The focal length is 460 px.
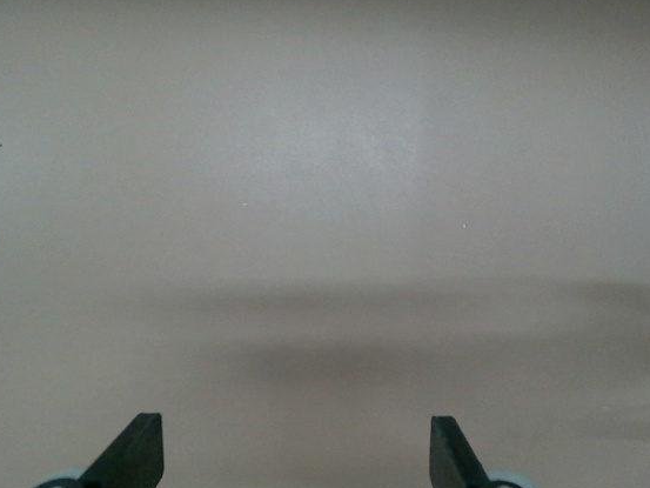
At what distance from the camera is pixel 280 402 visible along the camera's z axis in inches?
23.28

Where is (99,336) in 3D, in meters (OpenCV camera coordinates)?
(-0.292, 0.120, 0.585)

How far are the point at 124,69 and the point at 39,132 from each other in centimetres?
13.2

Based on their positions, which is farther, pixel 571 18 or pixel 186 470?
pixel 186 470

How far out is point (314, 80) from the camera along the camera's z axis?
1.830 ft

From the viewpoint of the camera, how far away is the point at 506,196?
0.57 m

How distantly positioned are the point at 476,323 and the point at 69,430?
21.77 inches

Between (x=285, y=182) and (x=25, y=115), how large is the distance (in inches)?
13.03

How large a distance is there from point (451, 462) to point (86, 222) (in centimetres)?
57.0

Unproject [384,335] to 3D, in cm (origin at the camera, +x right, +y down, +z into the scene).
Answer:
(7.7, 11.8, 58.4)

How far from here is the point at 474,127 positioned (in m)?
0.56

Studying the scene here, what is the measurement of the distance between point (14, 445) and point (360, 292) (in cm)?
50.2

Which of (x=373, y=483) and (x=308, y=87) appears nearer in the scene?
(x=308, y=87)

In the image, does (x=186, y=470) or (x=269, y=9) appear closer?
(x=269, y=9)

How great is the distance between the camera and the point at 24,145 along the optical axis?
1.855 feet

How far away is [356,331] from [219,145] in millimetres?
290

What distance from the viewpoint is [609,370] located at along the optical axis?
58.6 centimetres

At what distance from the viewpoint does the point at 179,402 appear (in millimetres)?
592

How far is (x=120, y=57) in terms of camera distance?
0.56m

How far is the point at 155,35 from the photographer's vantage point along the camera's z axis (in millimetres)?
554

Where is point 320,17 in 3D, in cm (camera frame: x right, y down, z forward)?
(-0.6, -27.3, 55.1)
